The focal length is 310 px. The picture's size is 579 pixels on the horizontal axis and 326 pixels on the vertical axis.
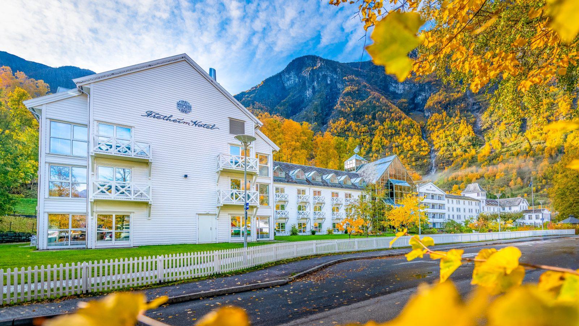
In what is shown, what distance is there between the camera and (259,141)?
2686cm

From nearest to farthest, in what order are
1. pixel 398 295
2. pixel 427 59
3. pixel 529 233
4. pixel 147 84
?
pixel 427 59, pixel 398 295, pixel 147 84, pixel 529 233

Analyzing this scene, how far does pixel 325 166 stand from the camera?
6100cm

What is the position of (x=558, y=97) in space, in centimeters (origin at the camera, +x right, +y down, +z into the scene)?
(709, -171, 803)

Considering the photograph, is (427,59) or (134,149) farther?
(134,149)

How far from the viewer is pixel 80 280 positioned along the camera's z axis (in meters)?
8.91

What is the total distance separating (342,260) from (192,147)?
13.4 m

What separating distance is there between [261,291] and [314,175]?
33.9m

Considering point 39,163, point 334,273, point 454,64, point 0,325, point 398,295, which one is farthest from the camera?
point 39,163

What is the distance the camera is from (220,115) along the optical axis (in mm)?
24127

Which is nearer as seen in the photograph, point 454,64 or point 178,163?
point 454,64

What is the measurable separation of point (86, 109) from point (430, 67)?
21.5 metres

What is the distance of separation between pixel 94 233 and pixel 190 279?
10152 millimetres

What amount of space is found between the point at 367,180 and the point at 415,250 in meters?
50.2

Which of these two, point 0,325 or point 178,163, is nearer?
point 0,325

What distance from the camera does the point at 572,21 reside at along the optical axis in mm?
441

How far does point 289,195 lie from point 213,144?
16871 millimetres

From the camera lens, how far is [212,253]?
12.7 metres

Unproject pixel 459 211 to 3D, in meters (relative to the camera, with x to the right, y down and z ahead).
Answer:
(41.11, 11.72, 73.62)

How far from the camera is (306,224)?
39.4 metres

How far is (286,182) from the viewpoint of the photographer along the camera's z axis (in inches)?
1505

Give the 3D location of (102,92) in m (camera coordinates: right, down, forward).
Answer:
(-11.75, -4.41, 19.17)

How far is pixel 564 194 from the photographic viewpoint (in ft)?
192
